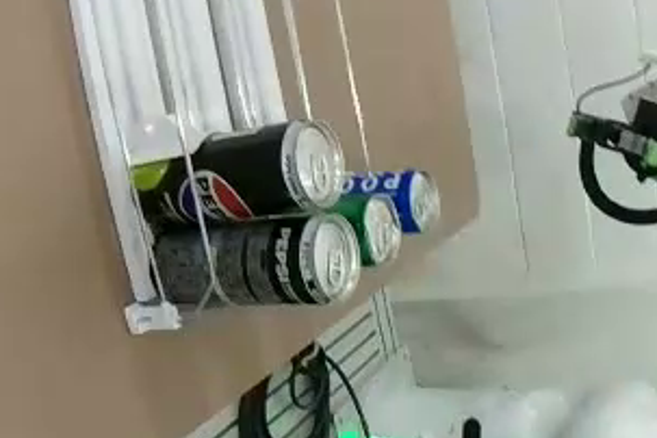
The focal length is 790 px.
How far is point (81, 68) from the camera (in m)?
0.463
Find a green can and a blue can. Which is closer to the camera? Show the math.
Green can: at (374, 215), depth ~ 53.4 cm
Blue can: at (410, 187), depth ~ 59.2 cm
Compare the depths: 53.4 < 59.2
Closer to the camera: green can
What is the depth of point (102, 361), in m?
0.476
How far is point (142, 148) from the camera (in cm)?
48.7
